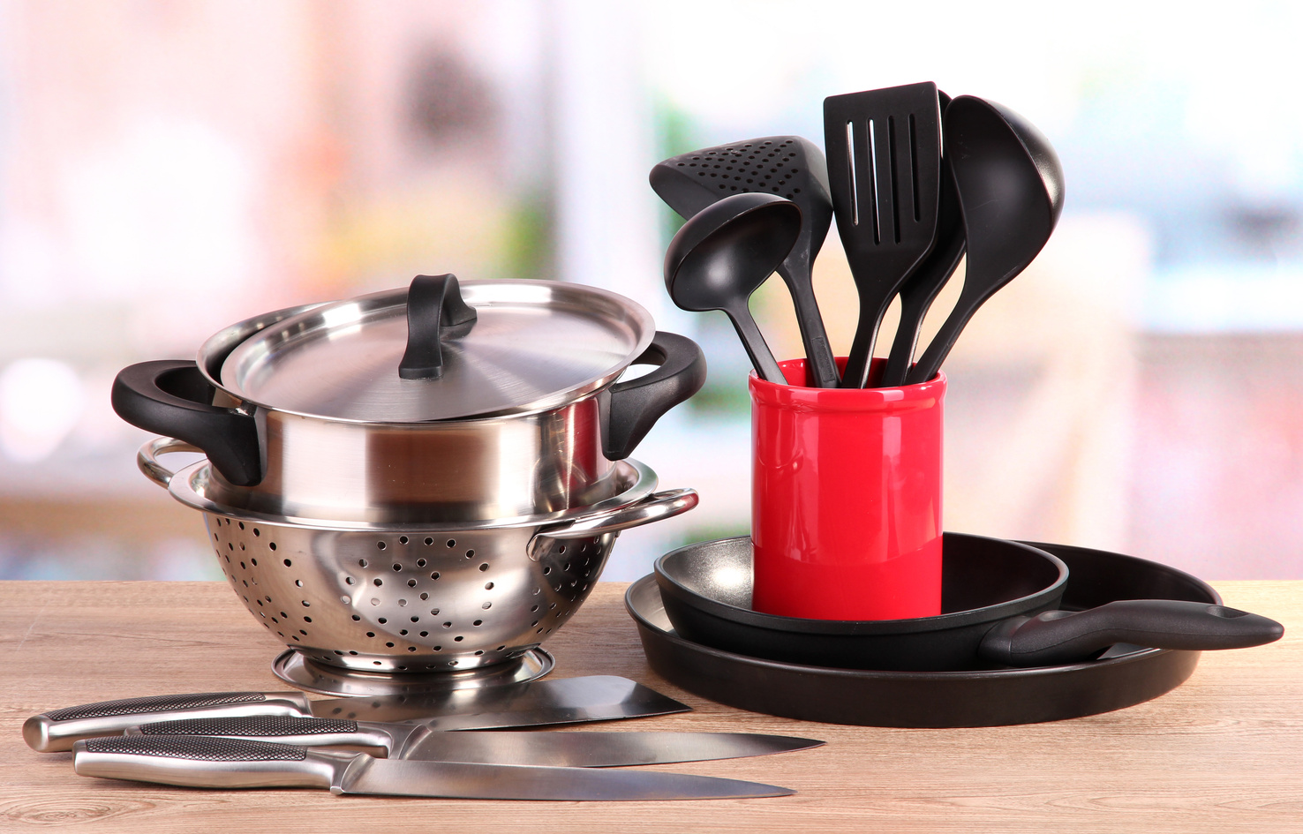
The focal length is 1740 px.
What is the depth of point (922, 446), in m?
0.834
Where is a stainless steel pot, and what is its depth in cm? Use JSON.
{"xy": [416, 428], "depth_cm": 76.8}
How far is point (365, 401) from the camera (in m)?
0.774
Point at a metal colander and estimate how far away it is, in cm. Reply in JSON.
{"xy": [413, 574], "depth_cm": 78.2}
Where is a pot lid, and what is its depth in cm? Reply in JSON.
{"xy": [440, 353], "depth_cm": 79.2}
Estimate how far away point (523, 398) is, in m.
0.776
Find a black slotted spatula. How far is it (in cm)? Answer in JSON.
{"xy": [881, 196], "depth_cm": 85.6}
